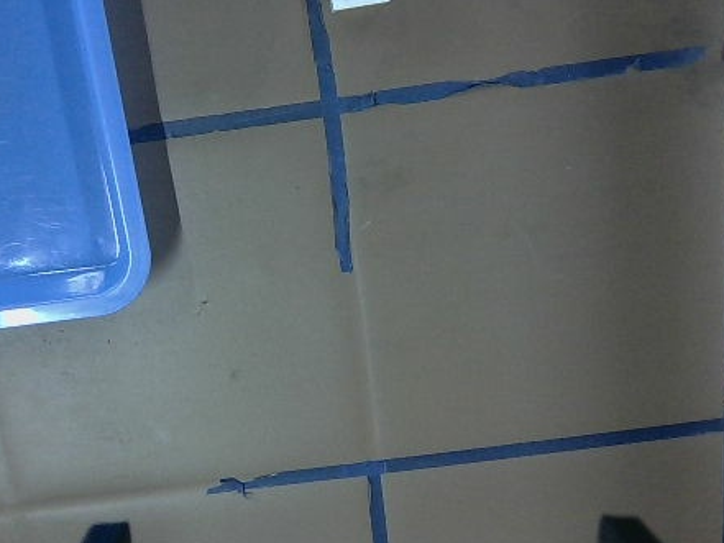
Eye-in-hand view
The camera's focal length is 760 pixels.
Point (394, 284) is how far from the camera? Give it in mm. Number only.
478
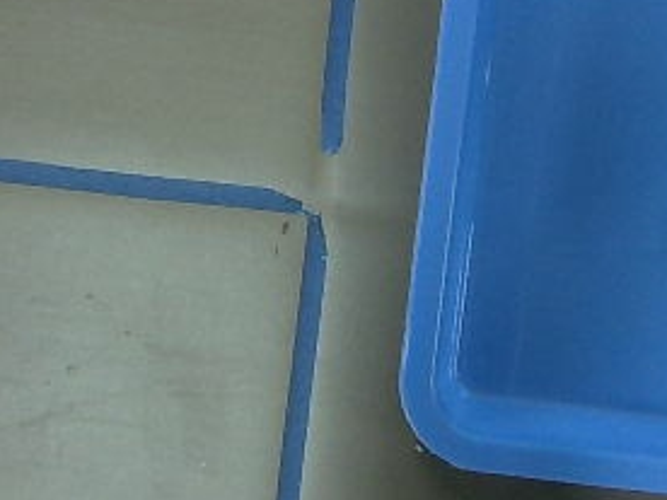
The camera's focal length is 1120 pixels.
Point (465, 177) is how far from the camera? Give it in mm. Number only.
475
